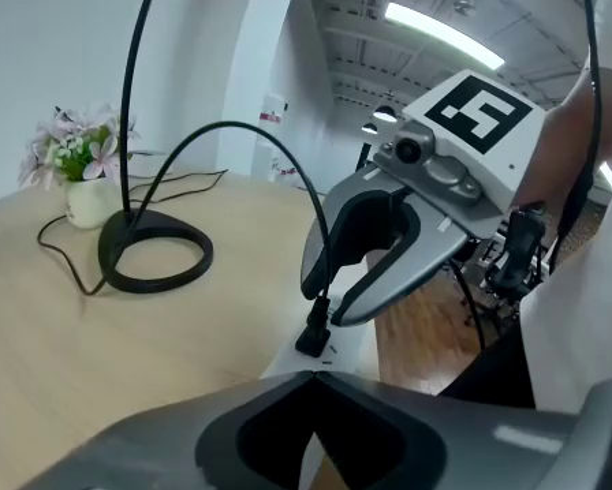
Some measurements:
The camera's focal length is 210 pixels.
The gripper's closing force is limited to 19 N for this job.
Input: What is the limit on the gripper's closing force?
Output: 19 N
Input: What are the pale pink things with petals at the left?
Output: Flowers
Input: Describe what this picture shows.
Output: Two grippers are by a light wooden table, one of them near a black plug in a white power strip, with a flower pot and a black ring-shaped stand on the table.
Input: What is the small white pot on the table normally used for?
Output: It is used to hold flowers or a plant.
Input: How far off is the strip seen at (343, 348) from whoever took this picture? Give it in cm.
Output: About 14.8 cm.
